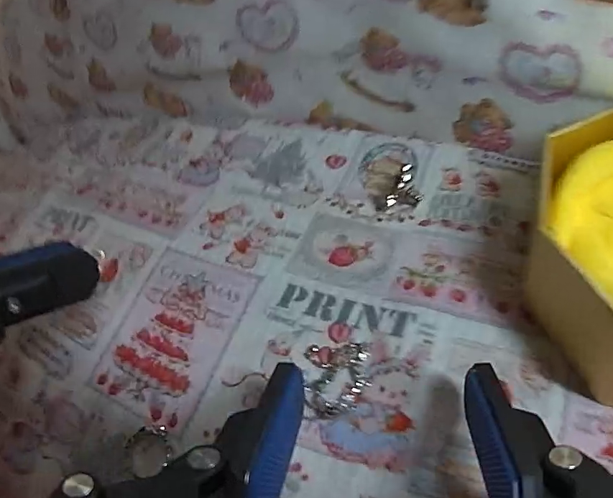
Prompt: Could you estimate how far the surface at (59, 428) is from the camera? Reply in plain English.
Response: The camera is separated from the surface at (59, 428) by 15.0 cm.

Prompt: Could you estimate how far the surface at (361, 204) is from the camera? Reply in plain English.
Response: The camera is separated from the surface at (361, 204) by 19.1 cm.

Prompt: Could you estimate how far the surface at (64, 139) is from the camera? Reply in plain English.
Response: The camera is separated from the surface at (64, 139) by 31.0 cm.

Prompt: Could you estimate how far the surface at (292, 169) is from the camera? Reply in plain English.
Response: The camera is separated from the surface at (292, 169) by 21.5 cm.

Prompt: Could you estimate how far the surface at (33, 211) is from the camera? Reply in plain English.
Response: The camera is separated from the surface at (33, 211) by 24.8 cm.

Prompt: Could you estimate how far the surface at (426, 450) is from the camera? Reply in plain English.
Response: The camera is separated from the surface at (426, 450) by 11.9 cm.

